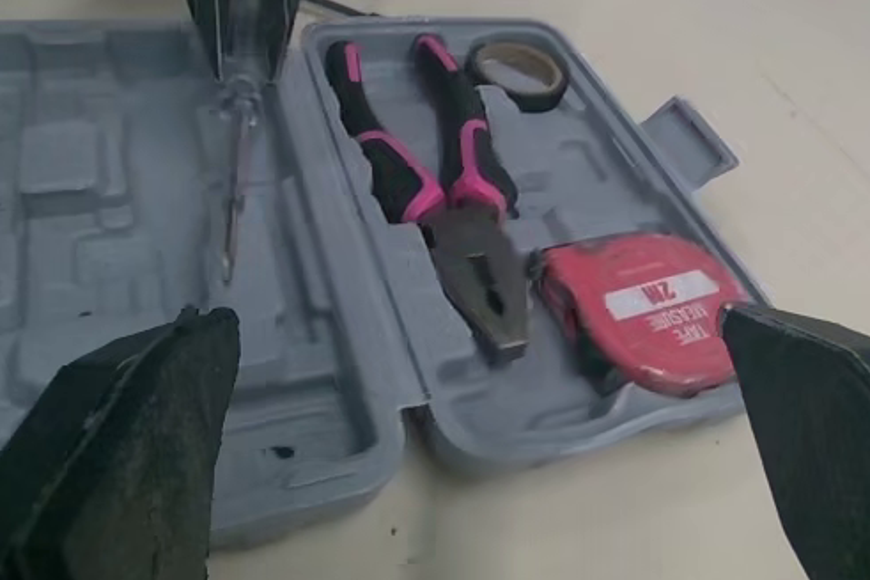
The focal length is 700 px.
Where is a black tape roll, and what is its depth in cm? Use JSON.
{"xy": [532, 75], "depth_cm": 29.4}
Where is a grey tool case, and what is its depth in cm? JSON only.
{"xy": [48, 226], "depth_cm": 19.8}
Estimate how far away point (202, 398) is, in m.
0.086
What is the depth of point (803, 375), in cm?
7.9
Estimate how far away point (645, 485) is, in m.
0.184
